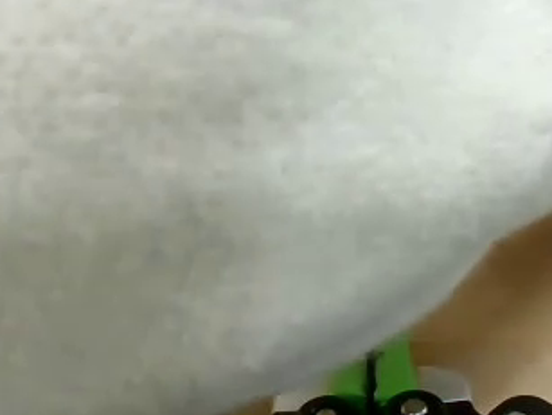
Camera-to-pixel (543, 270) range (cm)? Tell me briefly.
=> The estimated depth of pixel (543, 270) from the camera is 18.5 cm.
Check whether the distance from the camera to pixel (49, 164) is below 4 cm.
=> No
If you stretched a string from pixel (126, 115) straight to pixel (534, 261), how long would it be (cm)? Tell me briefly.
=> Taking depth into account, pixel (126, 115) and pixel (534, 261) are 15.5 cm apart.
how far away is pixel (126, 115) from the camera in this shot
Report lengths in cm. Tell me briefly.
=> The depth of pixel (126, 115) is 6.9 cm.
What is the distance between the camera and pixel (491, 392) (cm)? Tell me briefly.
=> Looking through the camera, pixel (491, 392) is about 15.3 cm away.
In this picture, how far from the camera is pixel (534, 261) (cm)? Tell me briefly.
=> The z-distance from the camera to pixel (534, 261) is 18.8 cm.
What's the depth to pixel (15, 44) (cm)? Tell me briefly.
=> In camera coordinates, pixel (15, 44) has a depth of 6.2 cm.
